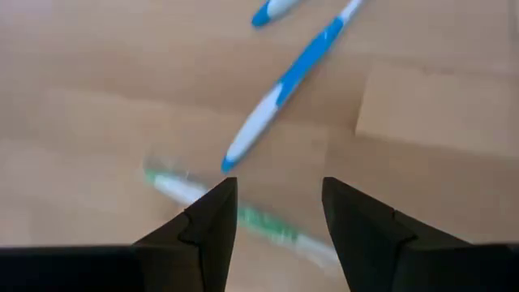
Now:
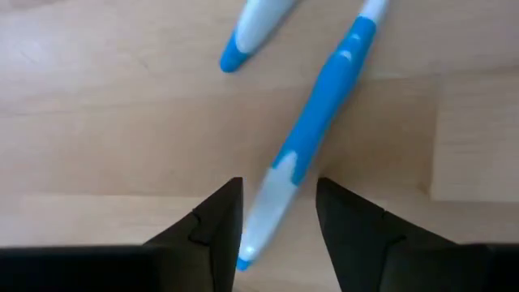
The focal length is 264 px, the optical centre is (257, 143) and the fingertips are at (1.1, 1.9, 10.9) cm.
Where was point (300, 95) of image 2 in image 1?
[296, 52]
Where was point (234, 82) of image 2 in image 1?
[257, 35]
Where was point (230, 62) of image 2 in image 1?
[260, 19]
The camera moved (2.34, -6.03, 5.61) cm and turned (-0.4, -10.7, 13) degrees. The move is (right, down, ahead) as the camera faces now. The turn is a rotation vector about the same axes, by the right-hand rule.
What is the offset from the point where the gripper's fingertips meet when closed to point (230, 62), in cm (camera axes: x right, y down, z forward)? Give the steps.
Same point in image 1: (260, 19)
Lens distortion: small
With the camera's turn undone = (260, 19) rotated by (0.4, 10.7, -13) degrees = (281, 12)
Parallax in x = 281 − 230 = 51 px
Pixels from centre = 281 − 257 = 24 px
Depth = (focal length × move right − pixels from centre × move ahead) / parallax = (264 × 2.34 − 24 × 5.61) / 51 = (617.76 − 134.64) / 51 = 483.12 / 51 = 9.5 cm
Right of the camera = (x − centre x) × depth / focal length = (230 − 257) × 9.5 / 264 = -1.0 cm
Down from the camera = (y − centre y) × depth / focal length = (62 − 143) × 9.5 / 264 = -2.9 cm
From the fingertips = (right, down, depth) − fingertips = (-1.0, -2.9, 9.5) − (1.1, 1.9, 10.9) = (-2.1, -4.8, -1.4) cm
Between the fingers? no
